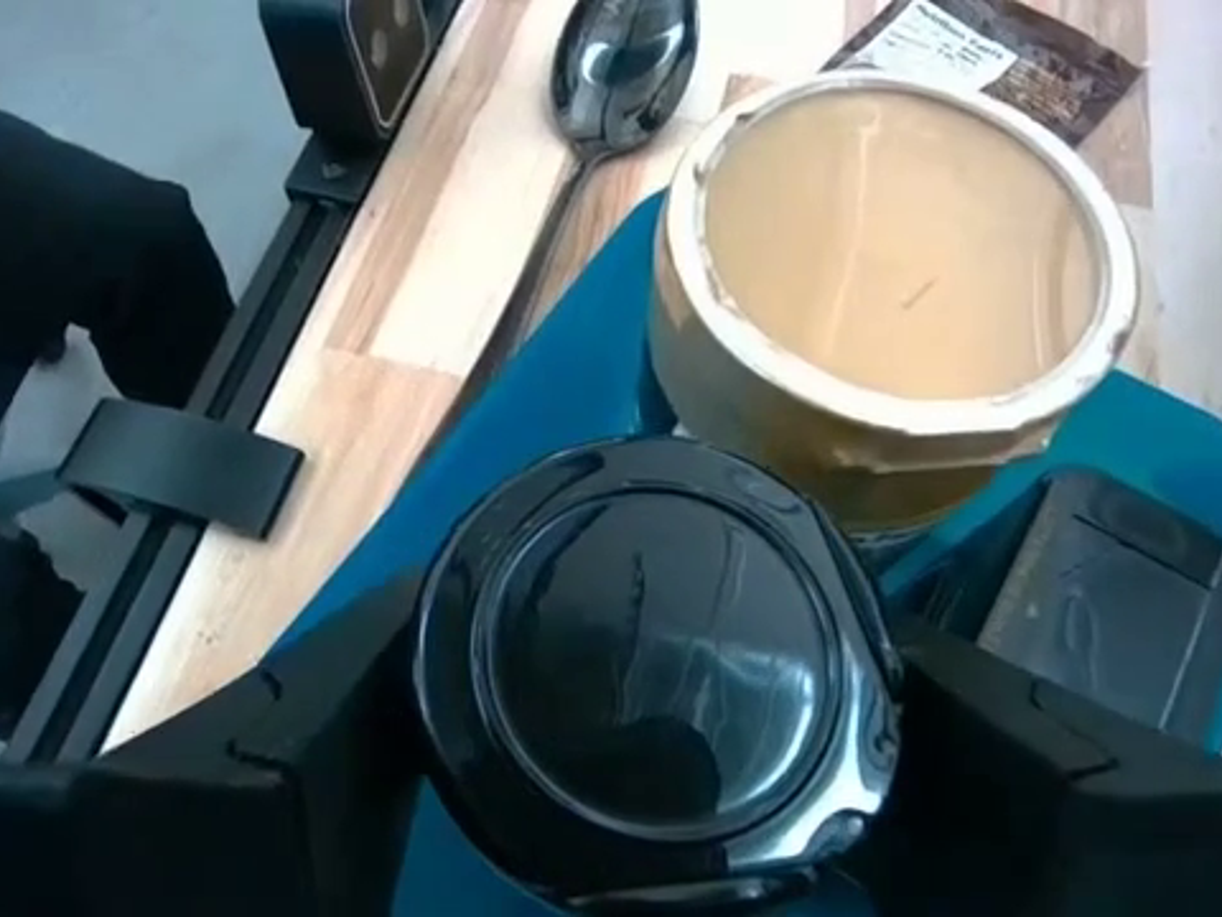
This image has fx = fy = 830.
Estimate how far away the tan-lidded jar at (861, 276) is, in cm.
9.8
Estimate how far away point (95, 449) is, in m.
0.21
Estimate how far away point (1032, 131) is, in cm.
10.9
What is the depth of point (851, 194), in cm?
10.8
